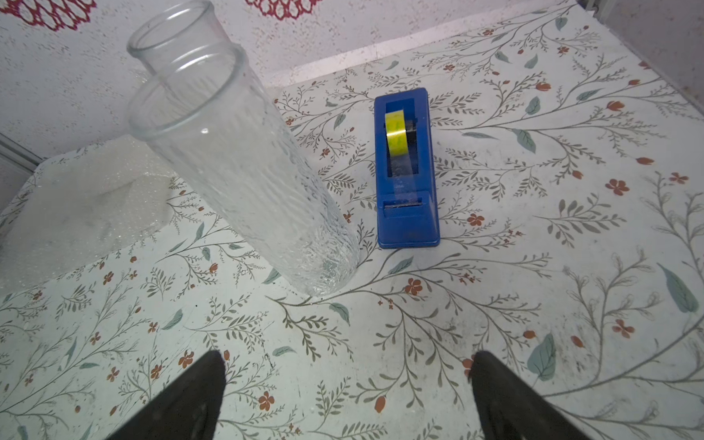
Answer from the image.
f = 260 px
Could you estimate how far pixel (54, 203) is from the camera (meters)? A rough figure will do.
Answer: 0.50m or so.
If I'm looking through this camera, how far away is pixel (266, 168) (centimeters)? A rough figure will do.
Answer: About 14cm from the camera.
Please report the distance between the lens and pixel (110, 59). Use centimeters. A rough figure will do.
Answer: Looks like 48cm.
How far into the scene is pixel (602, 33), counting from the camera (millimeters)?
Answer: Close to 348mm.
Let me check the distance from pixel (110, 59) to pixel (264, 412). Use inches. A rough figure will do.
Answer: The distance is about 24in.
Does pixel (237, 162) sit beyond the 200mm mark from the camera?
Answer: no
